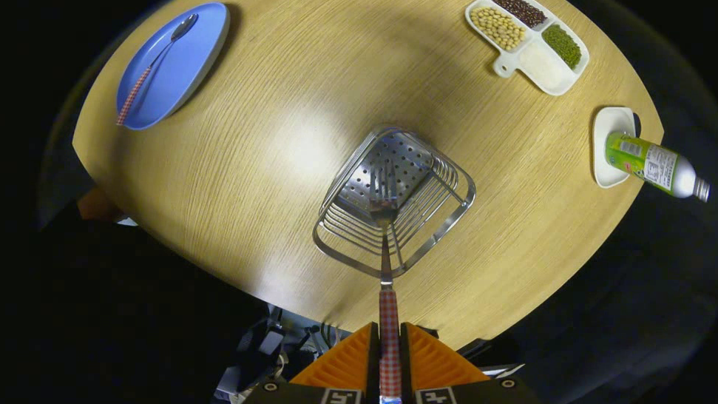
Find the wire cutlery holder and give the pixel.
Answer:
(394, 199)

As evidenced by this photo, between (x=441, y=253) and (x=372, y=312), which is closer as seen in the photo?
(x=441, y=253)

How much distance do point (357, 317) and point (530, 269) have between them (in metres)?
0.277

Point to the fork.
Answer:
(384,243)

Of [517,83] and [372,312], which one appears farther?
[372,312]

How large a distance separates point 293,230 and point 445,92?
227 mm

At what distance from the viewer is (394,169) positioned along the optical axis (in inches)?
8.96

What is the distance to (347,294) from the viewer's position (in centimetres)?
30.4

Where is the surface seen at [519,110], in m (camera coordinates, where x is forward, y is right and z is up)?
(0.196, 0.161, 0.116)

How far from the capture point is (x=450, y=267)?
0.279m

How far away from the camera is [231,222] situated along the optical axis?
266 mm

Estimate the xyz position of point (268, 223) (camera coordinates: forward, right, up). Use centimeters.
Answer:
(26.3, -10.3, -2.5)

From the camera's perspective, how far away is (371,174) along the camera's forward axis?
0.231m

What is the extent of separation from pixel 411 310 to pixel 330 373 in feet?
0.896

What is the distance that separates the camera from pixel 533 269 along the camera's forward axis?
279 mm

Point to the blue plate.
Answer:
(196,69)

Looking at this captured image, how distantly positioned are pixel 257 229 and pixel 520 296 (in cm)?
40.8

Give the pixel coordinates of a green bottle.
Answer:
(653,163)

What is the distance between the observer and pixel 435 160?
0.223 meters

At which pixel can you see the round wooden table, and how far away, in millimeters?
(281, 140), 224 millimeters

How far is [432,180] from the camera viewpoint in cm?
23.1

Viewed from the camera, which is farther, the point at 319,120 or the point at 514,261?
the point at 514,261

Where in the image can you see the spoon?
(137,86)
